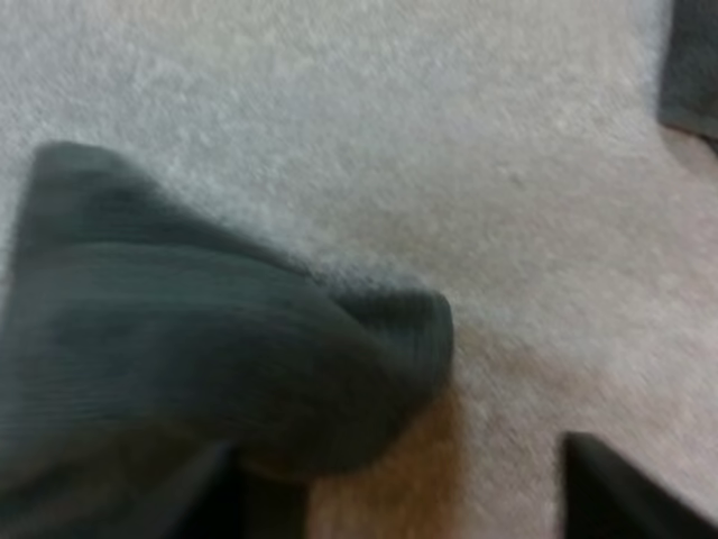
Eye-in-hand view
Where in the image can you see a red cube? not in frame
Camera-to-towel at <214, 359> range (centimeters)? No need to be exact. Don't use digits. twenty-five centimetres
